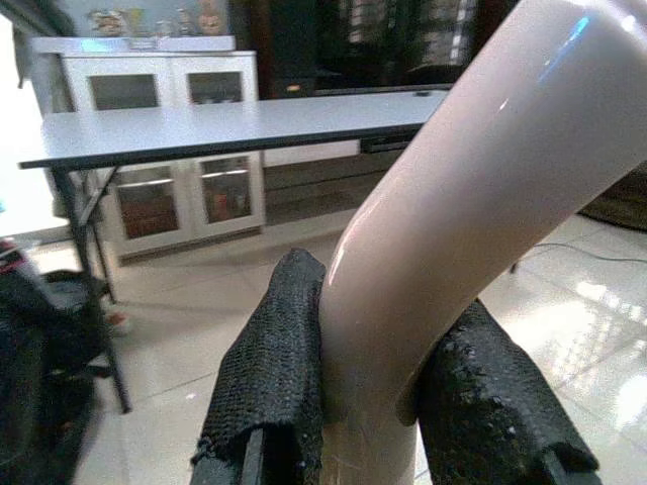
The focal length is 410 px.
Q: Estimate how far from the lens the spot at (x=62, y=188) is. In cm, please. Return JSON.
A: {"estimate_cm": 79.1}
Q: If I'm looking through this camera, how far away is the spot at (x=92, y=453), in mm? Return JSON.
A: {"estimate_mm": 909}
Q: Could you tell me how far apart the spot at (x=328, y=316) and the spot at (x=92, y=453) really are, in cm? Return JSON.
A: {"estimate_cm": 109.5}
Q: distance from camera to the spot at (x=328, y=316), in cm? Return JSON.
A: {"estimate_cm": 6.8}
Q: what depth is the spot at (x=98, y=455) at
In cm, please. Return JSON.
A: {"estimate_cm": 90.4}
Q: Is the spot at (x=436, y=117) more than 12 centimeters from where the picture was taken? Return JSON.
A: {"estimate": false}
